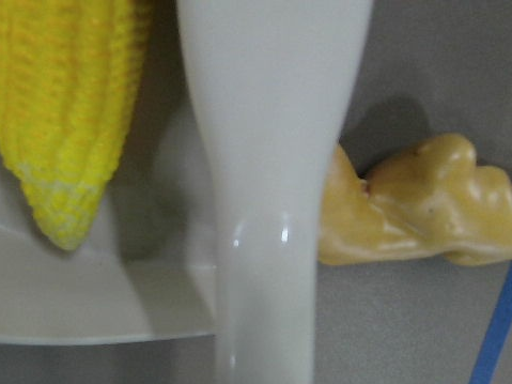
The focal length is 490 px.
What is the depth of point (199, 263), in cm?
19.6
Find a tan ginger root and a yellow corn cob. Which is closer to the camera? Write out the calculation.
Tan ginger root: at (424, 202), depth ≈ 16.2 cm
Yellow corn cob: at (59, 61), depth ≈ 13.2 cm
Compare the depths: 13.2 < 16.2
Closer: yellow corn cob
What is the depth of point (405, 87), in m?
0.172
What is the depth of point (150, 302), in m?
0.182
